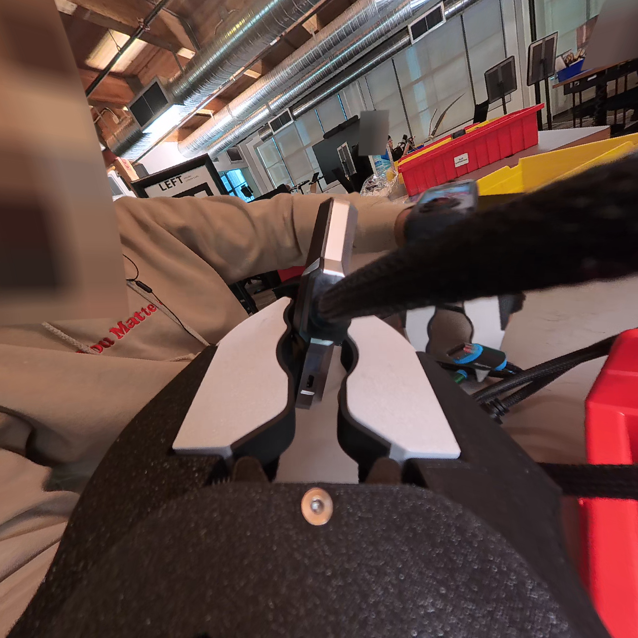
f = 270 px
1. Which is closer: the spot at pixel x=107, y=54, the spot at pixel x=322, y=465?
spot at pixel x=322, y=465
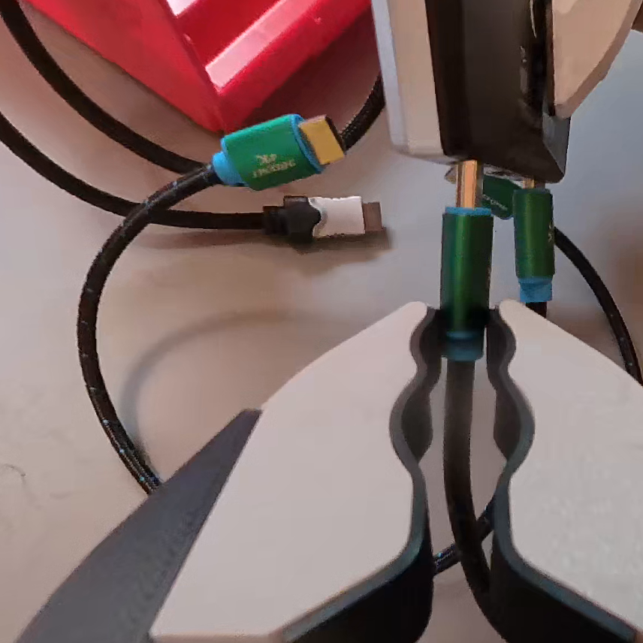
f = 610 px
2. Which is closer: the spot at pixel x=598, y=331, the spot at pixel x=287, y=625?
spot at pixel x=287, y=625
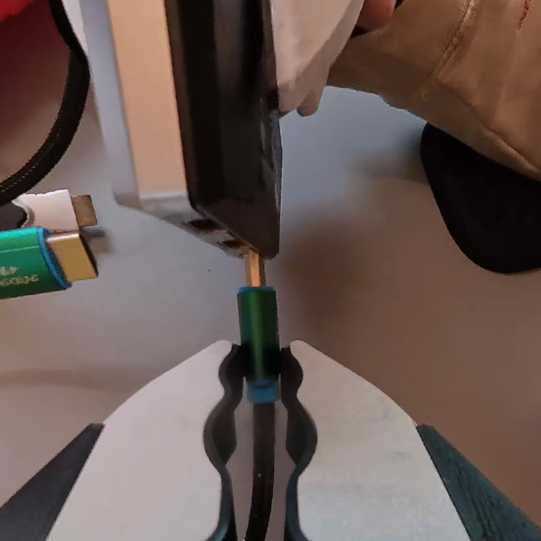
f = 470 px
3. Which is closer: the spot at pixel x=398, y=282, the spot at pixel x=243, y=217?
spot at pixel x=243, y=217
